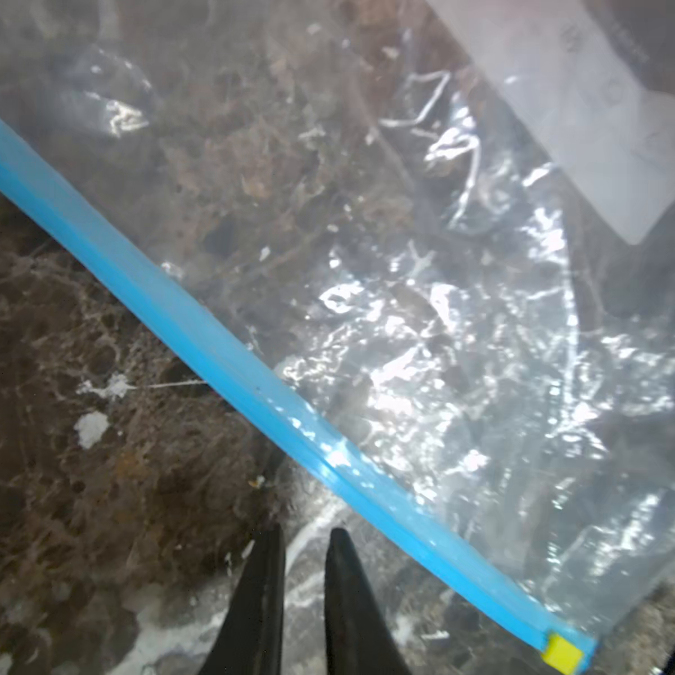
Question: Suppose I mirror this picture across its vertical axis. Would the yellow slider at 559,651 then appear on the left or right?
Answer: left

Question: If the yellow slider at 559,651 were exchanged with the blue zip strip at 140,281, would the yellow slider at 559,651 have to travel rightward in the camera's view?
Answer: no

Question: If the two vertical halves of the frame changed places, would the blue zip strip at 140,281 be found to the right of the centre line?
Answer: yes

